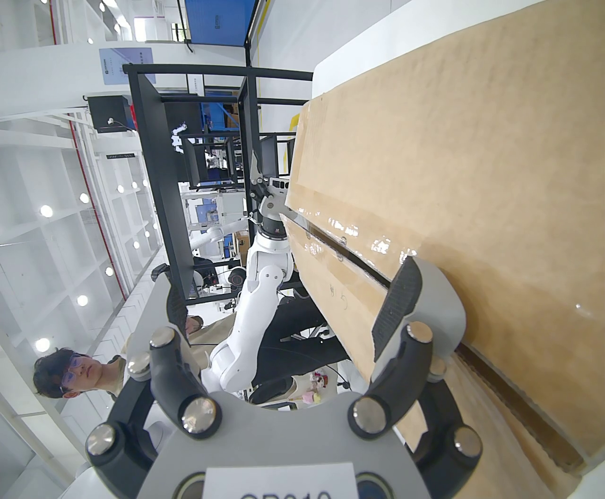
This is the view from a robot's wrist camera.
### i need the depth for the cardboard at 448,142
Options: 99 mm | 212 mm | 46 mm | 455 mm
99 mm

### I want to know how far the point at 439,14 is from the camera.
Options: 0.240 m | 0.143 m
0.240 m

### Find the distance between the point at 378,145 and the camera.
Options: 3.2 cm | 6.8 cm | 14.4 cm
14.4 cm

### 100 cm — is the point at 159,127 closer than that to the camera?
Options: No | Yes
Yes

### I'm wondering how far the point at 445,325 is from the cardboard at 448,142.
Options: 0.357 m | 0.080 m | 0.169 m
0.080 m

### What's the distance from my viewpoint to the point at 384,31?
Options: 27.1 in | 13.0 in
13.0 in

